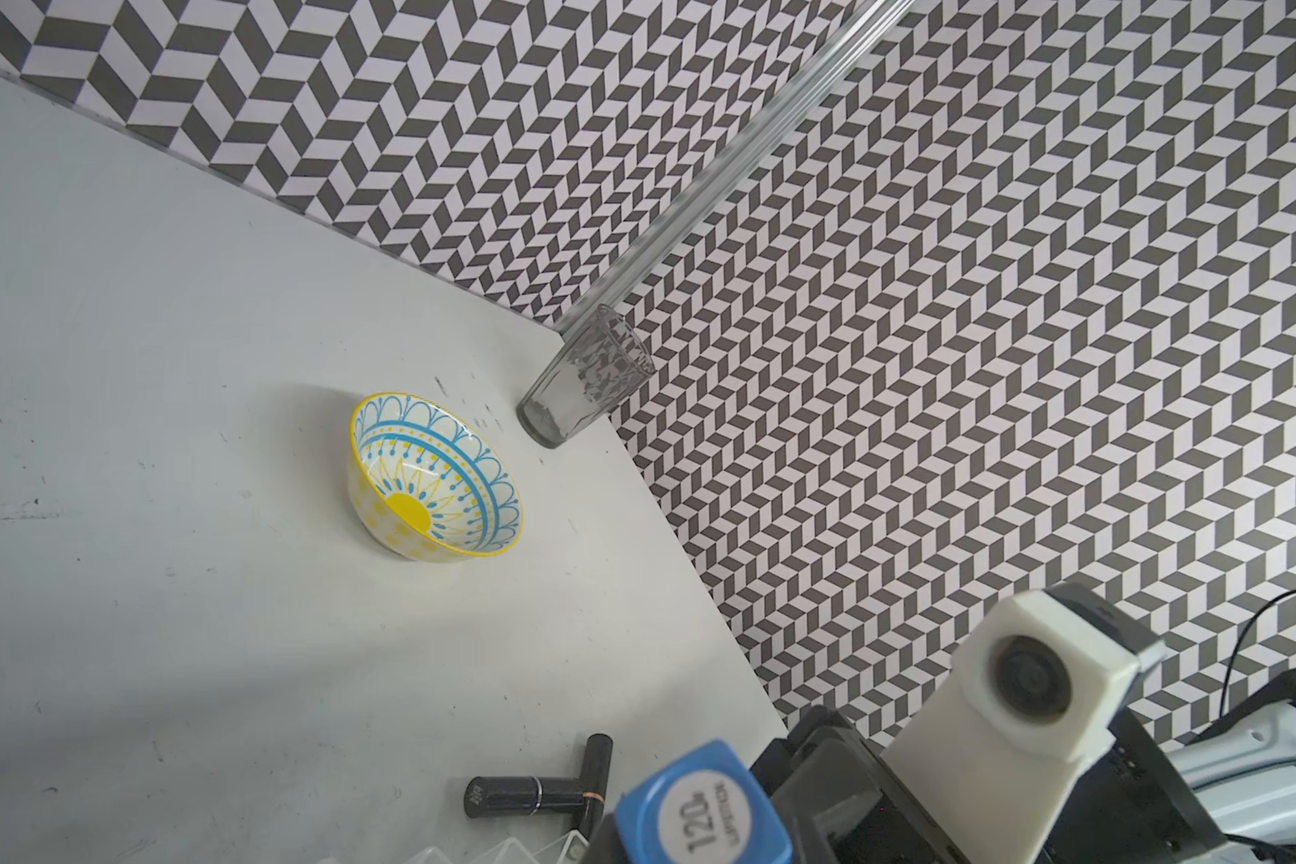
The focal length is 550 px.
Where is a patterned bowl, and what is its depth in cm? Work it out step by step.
Location: (434, 497)
Edges: (347, 477), (510, 477)
Size in the image = 510 - 347 = 163 px
Real size ≈ 11.7 cm
Depth = focal length · real size / size in the image = 550 · 11.7 / 163 = 39.5 cm
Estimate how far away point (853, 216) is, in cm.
70.9
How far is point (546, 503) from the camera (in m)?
0.557
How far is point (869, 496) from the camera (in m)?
0.721
